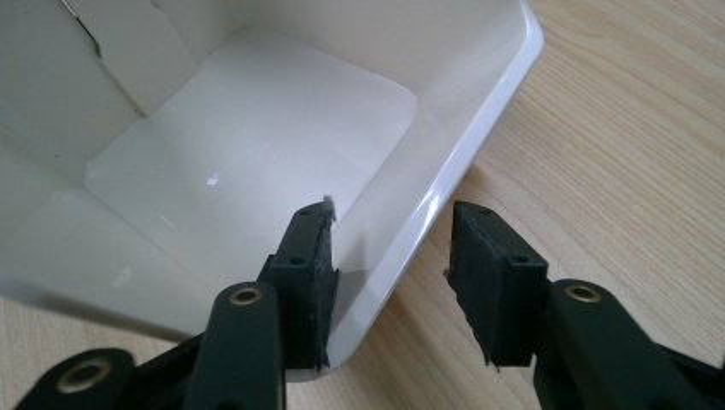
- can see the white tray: Yes
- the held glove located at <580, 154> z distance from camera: No held glove in view
